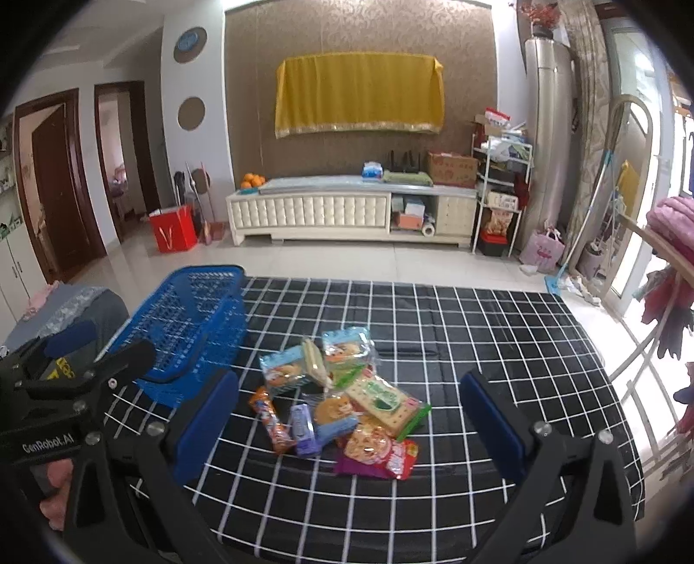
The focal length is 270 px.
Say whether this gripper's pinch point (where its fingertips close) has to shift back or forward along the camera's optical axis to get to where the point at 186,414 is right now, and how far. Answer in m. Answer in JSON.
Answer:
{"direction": "back", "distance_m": 0.058}

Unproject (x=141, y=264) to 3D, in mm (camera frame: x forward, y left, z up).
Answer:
(1757, 1783, 260)

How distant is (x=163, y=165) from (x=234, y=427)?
3.64 m

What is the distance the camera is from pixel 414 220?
1.68 m

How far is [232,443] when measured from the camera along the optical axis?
31.0cm

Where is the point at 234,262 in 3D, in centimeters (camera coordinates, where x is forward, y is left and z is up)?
(167.2, 77.1, 21.9)

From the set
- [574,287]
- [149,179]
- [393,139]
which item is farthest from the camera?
[149,179]

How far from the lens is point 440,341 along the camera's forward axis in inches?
18.68

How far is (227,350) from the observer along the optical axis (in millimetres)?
408

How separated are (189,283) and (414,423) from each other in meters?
0.48

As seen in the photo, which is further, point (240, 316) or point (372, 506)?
point (240, 316)

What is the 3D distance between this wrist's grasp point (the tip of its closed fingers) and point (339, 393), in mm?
257

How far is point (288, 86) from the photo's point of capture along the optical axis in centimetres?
140.4

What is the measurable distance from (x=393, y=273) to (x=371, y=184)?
1.966ft

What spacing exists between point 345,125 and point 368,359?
1.73 meters

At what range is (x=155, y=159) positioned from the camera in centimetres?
246.1

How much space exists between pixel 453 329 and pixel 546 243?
4.848 ft

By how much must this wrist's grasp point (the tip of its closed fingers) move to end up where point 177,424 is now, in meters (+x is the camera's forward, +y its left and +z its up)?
(-0.063, 0.057, -0.006)

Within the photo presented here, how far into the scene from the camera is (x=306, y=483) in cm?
27.1

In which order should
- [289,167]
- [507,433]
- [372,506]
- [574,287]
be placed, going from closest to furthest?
[507,433]
[372,506]
[574,287]
[289,167]

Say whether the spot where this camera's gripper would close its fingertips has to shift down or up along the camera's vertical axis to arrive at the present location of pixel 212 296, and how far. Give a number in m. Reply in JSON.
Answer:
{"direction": "up", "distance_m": 0.033}

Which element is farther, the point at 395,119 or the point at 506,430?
the point at 395,119

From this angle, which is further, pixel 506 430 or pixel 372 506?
pixel 372 506

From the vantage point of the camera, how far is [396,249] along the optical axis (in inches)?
68.40

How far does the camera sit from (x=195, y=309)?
0.50 metres

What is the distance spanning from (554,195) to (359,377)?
1.87 meters

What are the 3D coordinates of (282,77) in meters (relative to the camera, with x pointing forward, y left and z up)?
(1.351, 0.466, 1.513)
